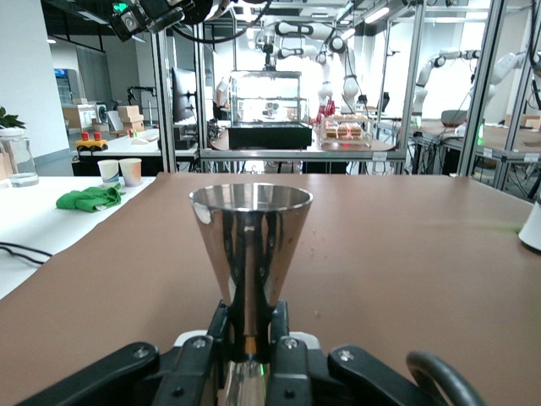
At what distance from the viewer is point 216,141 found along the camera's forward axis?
215.5 centimetres

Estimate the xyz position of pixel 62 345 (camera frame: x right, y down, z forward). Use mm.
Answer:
(-261, 172, 402)

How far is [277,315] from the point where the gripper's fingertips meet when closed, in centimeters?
2.8

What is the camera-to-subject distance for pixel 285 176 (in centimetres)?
126.1

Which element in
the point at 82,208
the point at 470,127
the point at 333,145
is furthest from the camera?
the point at 333,145

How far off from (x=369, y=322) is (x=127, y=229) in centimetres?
56.9

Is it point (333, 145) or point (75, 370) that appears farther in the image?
point (333, 145)

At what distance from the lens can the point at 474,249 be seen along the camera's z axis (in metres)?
0.67

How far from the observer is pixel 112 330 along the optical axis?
1.411 ft

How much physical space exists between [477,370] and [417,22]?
5.975 ft

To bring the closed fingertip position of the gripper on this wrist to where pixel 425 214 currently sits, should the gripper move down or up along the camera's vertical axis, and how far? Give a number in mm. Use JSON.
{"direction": "up", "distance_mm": 42}

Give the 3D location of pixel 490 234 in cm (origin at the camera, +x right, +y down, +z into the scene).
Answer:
(49.8, 6.4, 74.3)

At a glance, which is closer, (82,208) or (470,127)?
(82,208)

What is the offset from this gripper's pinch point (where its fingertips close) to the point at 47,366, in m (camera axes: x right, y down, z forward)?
(-0.246, 0.120, 0.206)

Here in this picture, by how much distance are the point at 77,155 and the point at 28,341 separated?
5.503 ft

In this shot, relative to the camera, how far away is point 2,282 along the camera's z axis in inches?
21.88

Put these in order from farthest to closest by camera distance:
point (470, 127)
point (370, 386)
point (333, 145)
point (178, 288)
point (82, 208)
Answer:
point (333, 145), point (470, 127), point (82, 208), point (178, 288), point (370, 386)

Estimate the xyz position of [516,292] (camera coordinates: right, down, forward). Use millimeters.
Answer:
(393, 138, 523)

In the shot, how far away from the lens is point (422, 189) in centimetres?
110.1

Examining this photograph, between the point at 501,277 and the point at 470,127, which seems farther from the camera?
the point at 470,127

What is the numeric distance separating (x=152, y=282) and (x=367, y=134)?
6.034 ft

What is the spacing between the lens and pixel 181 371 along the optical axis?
0.321ft

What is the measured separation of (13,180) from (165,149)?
0.52m

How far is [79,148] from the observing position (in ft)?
6.01

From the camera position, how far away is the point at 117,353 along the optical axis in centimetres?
11.1

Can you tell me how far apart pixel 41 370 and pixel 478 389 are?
1.576 ft

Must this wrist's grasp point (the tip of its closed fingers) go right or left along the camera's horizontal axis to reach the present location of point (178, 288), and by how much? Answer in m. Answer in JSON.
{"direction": "left", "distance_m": 0.141}
